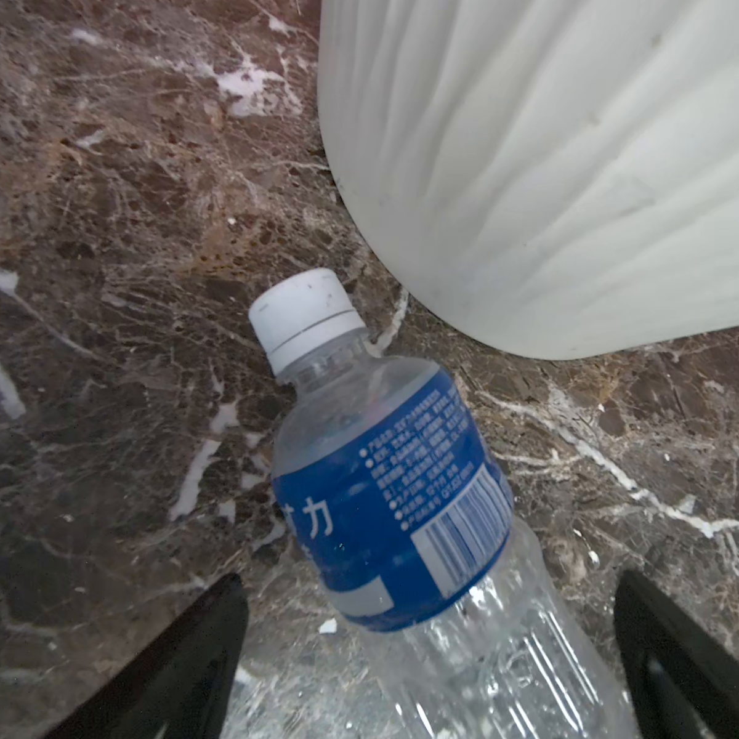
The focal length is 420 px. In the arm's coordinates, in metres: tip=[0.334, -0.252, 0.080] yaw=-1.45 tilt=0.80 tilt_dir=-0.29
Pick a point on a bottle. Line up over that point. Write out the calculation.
Bottle: pixel (391, 486)
Spot straight below the gripper: (415, 591)
Error right in the picture: about -0.007 m
Error up in the picture: about 0.023 m
Picture right, in the arm's axes = (cos(yaw), sin(yaw)) = (cos(-1.45), sin(-1.45)) = (0.121, -0.993)
Picture up, in the arm's axes = (-sin(yaw), cos(yaw)) = (0.993, 0.121)
Move = error right * picture right + error up * picture up = -0.007 * (0.121, -0.993) + 0.023 * (0.993, 0.121) = (0.022, 0.010) m
New position = tip + move = (0.334, -0.252) + (0.022, 0.010) = (0.356, -0.242) m
Length of the move = sqrt(0.022^2 + 0.010^2) = 0.024 m
Lined up before moving (within 0.02 m)? 0.024 >= 0.02, so no
